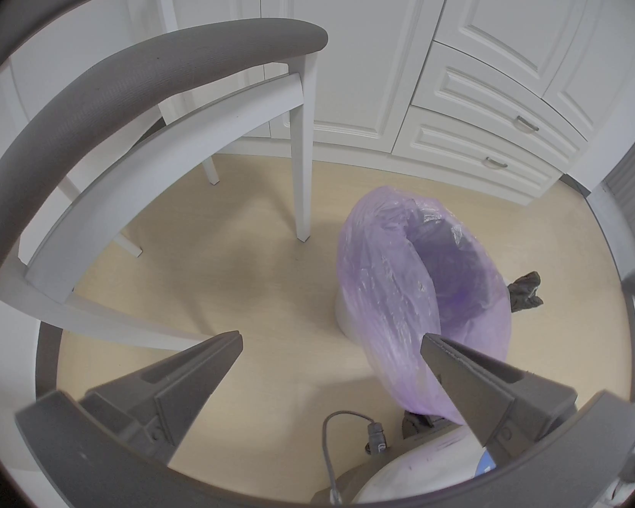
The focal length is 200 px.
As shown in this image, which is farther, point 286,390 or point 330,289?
point 330,289

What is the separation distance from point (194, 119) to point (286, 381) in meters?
0.45

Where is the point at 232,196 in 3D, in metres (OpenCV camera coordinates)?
(-0.265, -0.174, 0.571)

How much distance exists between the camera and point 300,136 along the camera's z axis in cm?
24.6

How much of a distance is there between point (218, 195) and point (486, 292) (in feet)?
2.27

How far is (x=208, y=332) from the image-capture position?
405mm

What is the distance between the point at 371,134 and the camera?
528 mm

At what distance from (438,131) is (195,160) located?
2.113ft

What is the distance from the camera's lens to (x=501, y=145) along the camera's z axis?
43.5 cm

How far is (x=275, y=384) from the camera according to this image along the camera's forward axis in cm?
36.9

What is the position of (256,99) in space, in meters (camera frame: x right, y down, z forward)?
(-0.061, -0.146, 0.152)

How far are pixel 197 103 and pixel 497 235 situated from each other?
1132mm

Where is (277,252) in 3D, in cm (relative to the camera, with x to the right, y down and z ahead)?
(-10.2, -0.4, 49.8)

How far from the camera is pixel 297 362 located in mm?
392

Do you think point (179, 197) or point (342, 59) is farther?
point (179, 197)

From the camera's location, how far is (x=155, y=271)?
0.45m

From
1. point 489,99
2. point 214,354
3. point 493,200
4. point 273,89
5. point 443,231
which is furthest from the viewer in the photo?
point 493,200

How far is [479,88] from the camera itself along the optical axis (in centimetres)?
31.2

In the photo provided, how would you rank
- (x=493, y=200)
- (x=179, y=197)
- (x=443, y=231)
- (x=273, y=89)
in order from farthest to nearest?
(x=493, y=200) > (x=179, y=197) > (x=443, y=231) > (x=273, y=89)

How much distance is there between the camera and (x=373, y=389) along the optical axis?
370 millimetres

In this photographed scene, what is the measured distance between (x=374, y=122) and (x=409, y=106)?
11.3cm

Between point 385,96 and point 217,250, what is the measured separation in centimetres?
60.5

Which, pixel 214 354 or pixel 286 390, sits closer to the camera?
pixel 214 354
